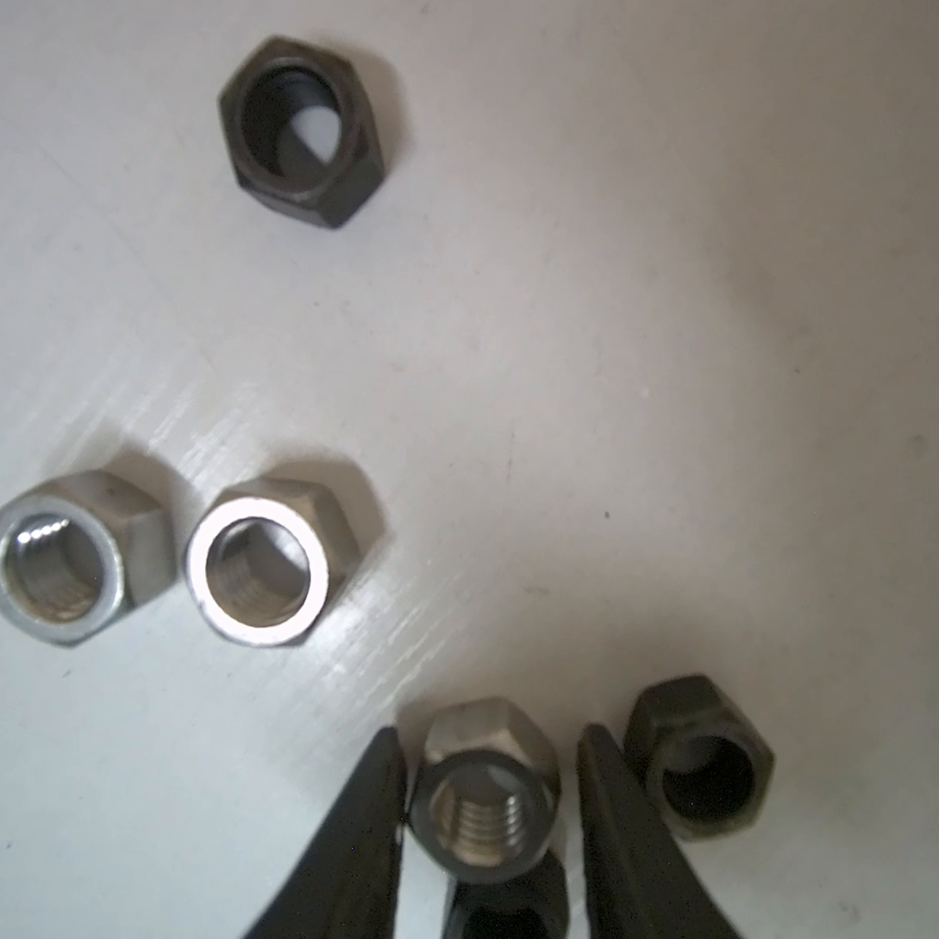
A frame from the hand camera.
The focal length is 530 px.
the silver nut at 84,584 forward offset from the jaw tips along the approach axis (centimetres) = 1.2
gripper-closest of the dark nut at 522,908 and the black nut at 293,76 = dark nut
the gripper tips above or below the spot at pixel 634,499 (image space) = below
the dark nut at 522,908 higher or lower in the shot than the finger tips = lower
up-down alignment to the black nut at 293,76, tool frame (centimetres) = 9.9 up
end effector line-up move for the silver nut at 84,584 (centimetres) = 7.0 to the left; 2.7 up
